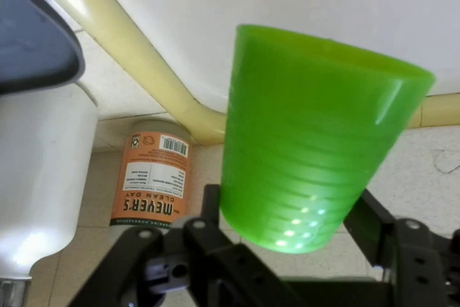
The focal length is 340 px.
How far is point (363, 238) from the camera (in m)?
0.143
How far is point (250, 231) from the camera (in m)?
0.136
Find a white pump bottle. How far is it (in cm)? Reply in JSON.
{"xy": [30, 174], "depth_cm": 23.7}
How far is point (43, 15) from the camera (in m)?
0.138
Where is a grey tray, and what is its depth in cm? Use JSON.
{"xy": [30, 55], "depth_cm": 16.6}
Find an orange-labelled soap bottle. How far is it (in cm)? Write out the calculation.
Location: (153, 178)
Opposite edges: (120, 170), (187, 182)
Apparent size = √((187 - 120)² + (182 - 170)²) = 68 px
True size ≈ 6.3 cm
Depth = focal length · true size / apparent size = 340 · 6.3 / 68 = 31.5 cm
